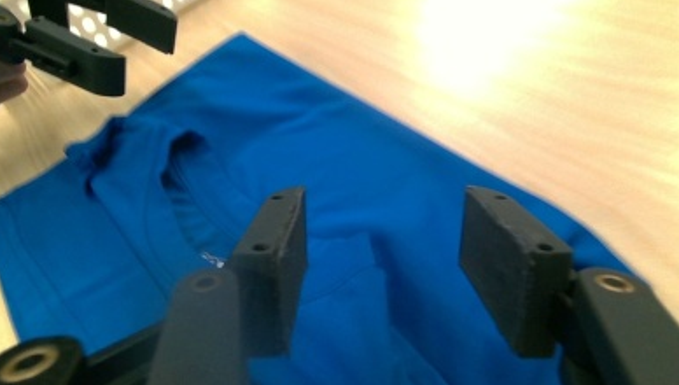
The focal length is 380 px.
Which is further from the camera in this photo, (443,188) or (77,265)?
(77,265)

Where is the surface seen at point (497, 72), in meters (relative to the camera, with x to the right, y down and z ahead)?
(0.097, -0.074, 0.230)

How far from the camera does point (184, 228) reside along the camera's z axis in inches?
8.06

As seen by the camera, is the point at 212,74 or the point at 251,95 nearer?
the point at 251,95

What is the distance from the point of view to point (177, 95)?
281 millimetres

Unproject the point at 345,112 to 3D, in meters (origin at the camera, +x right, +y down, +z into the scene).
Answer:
(0.004, -0.049, 0.232)

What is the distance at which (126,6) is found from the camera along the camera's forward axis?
21.5cm

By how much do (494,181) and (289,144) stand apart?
4.57 inches

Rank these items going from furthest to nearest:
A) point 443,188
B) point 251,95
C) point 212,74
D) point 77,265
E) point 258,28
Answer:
point 258,28 > point 212,74 > point 251,95 > point 77,265 > point 443,188

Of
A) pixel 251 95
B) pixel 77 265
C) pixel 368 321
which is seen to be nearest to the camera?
pixel 368 321

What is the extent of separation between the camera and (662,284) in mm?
141

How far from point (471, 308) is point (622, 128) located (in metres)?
0.13

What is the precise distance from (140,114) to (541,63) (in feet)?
0.89

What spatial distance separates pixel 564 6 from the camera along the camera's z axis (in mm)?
256

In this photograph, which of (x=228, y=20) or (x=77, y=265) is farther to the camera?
(x=228, y=20)

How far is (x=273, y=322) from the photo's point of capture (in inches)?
2.84

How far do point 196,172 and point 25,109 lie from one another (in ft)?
0.69

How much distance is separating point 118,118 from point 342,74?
15.8cm

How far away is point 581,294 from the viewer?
0.197ft

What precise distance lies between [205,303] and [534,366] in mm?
123

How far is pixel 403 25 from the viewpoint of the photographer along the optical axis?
0.28m

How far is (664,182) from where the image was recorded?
0.540ft

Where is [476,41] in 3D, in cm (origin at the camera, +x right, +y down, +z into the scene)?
(9.3, -10.2, 25.3)
